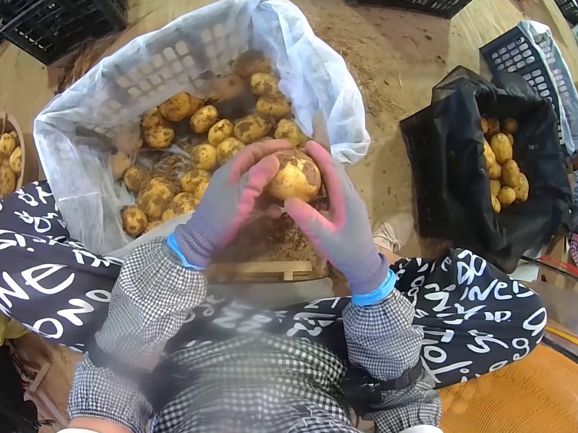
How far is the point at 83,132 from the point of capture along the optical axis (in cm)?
44.3

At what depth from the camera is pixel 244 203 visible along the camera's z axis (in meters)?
0.276

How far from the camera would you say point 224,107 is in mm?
610

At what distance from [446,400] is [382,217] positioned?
0.592 m

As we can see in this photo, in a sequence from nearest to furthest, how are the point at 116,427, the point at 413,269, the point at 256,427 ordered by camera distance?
the point at 116,427 < the point at 256,427 < the point at 413,269

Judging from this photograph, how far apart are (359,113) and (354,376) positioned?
37.5 centimetres

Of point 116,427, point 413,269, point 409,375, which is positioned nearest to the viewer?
point 116,427

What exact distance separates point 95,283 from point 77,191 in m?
0.212

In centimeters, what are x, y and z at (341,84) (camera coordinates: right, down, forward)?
(8.5, -20.1, 38.1)

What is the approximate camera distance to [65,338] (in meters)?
0.227

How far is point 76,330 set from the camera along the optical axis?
23.7 cm

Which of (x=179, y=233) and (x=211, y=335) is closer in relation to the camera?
(x=179, y=233)

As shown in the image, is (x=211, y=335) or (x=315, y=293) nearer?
(x=211, y=335)

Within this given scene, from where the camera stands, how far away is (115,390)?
0.199 meters

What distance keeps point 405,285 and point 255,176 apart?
14.60 inches

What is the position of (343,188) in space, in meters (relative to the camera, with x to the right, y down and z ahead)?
(0.058, -0.030, 0.288)

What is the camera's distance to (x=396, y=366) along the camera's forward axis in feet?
0.933

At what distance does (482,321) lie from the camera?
30.0cm

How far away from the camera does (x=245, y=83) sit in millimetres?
578

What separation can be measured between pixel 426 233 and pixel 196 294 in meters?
0.682

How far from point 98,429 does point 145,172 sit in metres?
0.549

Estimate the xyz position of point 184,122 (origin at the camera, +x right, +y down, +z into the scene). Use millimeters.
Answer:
(-265, -246, 640)

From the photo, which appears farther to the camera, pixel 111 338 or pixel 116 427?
pixel 111 338
